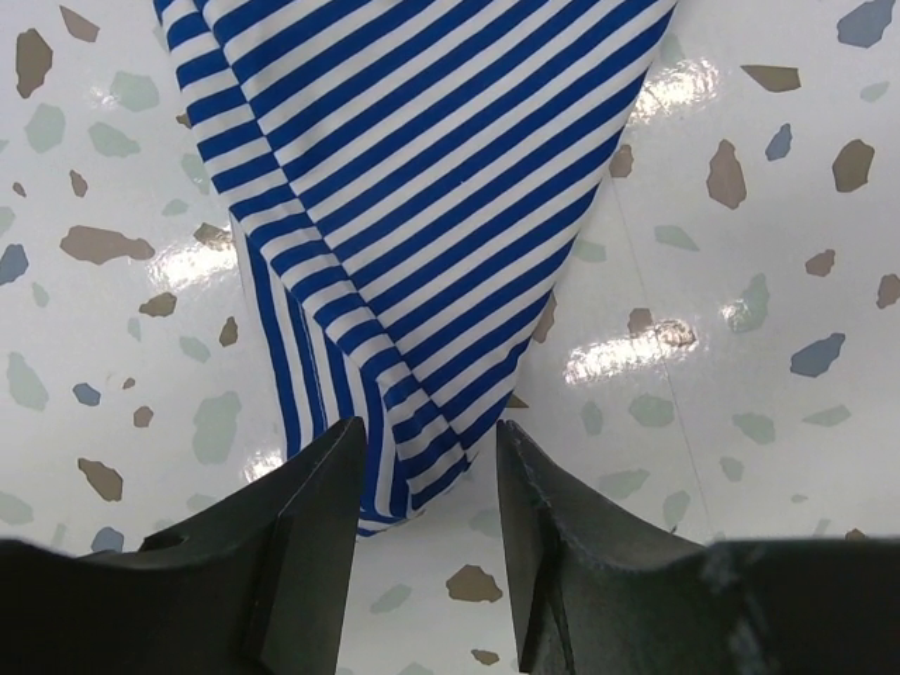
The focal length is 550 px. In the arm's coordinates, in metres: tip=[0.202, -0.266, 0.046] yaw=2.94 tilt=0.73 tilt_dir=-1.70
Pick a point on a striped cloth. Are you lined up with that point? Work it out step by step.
Striped cloth: at (408, 153)
Going straight down, the gripper lands at: (438, 405)
Gap right in the image ≈ -0.010 m
Gap up in the image ≈ 0.080 m
Image right, in the arm's axes = (cos(yaw), sin(yaw)) = (cos(2.94), sin(2.94)) = (-0.980, 0.200)
Image up, in the arm's axes = (-sin(yaw), cos(yaw)) = (-0.200, -0.980)
Move = gap right × image right + gap up × image up = -0.010 × (-0.980, 0.200) + 0.080 × (-0.200, -0.980) = (-0.006, -0.080) m
Target = tip + move = (0.202, -0.266) + (-0.006, -0.080) = (0.196, -0.346) m
Length of the move = √((-0.006)² + (-0.080)²) = 0.080 m
Lined up (within 0.02 m)? 0.080 ≥ 0.02, so no
